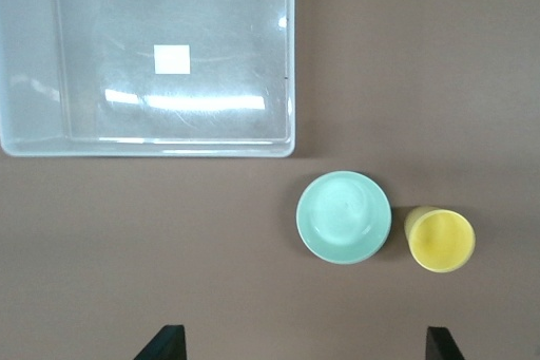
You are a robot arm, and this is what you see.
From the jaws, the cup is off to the right as seen in the photo.
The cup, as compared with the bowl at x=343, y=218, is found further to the right in the image.
